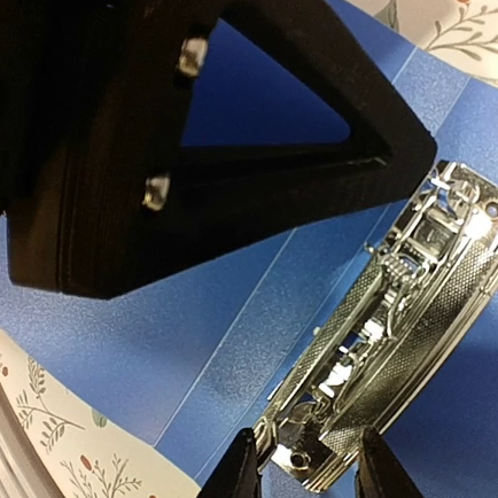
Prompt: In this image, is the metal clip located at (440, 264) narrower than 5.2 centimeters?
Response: yes

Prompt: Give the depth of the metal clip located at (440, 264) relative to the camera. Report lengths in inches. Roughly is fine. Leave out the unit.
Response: 4

